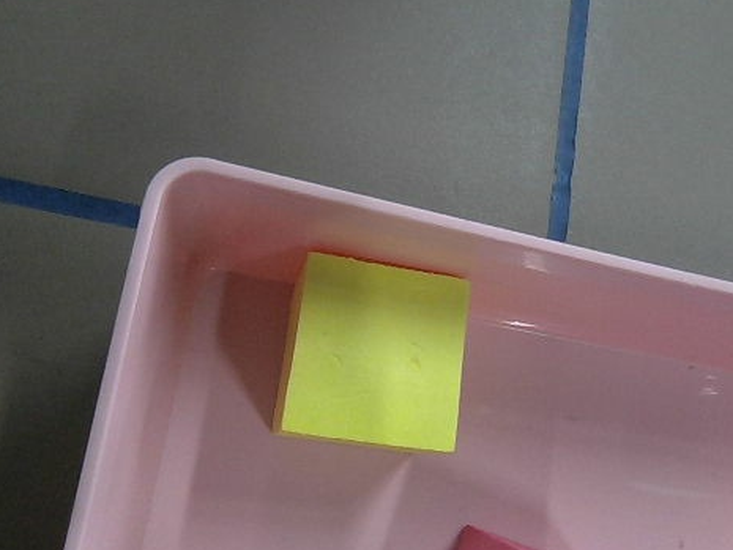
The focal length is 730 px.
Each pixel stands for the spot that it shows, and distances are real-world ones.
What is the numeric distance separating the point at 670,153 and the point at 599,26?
0.075m

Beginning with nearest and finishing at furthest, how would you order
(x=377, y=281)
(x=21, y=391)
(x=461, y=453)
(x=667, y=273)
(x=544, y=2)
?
(x=667, y=273), (x=377, y=281), (x=21, y=391), (x=461, y=453), (x=544, y=2)

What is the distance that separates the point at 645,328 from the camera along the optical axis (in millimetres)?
302

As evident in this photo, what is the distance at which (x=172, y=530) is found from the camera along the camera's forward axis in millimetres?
290

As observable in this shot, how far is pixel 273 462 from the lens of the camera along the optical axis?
301mm

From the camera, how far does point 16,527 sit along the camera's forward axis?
0.282 meters

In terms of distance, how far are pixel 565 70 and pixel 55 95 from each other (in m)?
0.234

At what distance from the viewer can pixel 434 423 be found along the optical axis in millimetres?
257

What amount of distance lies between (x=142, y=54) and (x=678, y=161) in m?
0.261

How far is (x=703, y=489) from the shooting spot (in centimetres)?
33.3

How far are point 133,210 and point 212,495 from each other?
4.79 inches

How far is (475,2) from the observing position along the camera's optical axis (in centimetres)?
36.4

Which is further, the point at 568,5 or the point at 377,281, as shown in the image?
the point at 568,5

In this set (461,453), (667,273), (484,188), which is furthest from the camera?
(484,188)

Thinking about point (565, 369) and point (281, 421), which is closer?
point (281, 421)

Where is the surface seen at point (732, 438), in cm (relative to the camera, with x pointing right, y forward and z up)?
(17.8, 34.1, -8.0)

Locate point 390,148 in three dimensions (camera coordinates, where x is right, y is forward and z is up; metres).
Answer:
(0.011, 0.341, 0.058)

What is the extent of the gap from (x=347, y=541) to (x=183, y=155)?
0.177m

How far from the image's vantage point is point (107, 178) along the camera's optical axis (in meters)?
0.315

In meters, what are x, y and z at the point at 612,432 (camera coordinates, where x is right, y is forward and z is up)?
(0.114, 0.331, -0.073)

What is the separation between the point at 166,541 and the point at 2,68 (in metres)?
0.203

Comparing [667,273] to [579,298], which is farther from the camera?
[579,298]

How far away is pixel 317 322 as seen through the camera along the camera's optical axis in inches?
10.13
